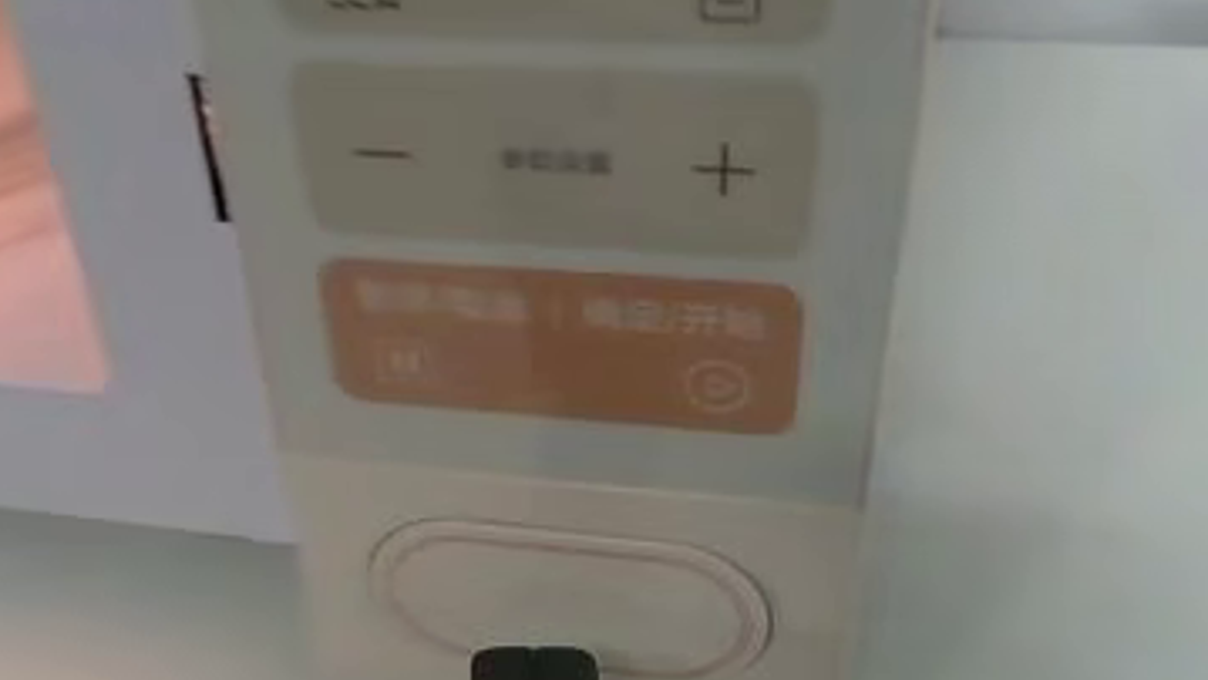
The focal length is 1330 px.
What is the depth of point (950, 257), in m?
0.33
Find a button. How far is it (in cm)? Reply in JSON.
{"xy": [563, 597], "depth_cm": 18.7}
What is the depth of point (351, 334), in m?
0.17
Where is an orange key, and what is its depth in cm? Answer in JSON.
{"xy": [556, 355], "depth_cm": 16.3}
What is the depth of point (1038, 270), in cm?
32.0
